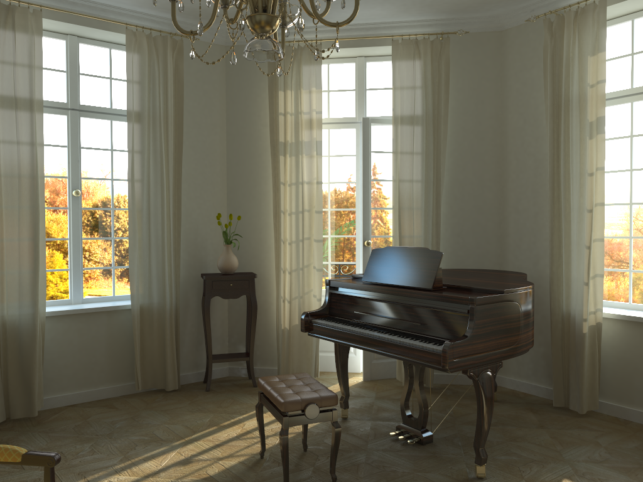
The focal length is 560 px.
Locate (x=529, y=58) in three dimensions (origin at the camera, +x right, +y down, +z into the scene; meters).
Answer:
(1.94, -1.71, 5.21)

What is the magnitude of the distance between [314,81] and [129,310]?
2883 millimetres

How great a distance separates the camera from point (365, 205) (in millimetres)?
5662

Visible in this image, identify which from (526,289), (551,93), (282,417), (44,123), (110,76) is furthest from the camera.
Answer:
(110,76)

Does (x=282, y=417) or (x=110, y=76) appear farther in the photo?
(x=110, y=76)

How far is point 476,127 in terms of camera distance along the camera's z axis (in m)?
5.49

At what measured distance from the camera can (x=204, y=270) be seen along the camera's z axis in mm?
5750

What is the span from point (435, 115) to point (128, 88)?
2884mm

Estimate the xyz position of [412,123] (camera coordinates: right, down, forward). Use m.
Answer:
(0.88, -1.14, 5.39)

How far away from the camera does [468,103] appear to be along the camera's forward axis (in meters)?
5.50

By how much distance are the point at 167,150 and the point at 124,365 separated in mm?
2086

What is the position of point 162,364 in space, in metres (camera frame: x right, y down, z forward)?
(-1.52, 1.19, 5.35)

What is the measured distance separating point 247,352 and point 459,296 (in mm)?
2904

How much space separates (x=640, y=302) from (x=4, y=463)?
4740mm

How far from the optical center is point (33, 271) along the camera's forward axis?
4565 mm

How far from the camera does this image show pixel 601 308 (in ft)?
14.9

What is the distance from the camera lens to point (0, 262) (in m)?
4.54

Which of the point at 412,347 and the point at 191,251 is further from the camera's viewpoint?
the point at 191,251

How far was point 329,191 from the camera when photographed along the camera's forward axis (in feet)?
19.8

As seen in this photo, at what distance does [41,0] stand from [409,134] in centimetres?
348

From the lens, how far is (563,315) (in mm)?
4835

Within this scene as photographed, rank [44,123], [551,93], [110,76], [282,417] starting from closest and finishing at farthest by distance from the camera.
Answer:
[282,417]
[551,93]
[44,123]
[110,76]
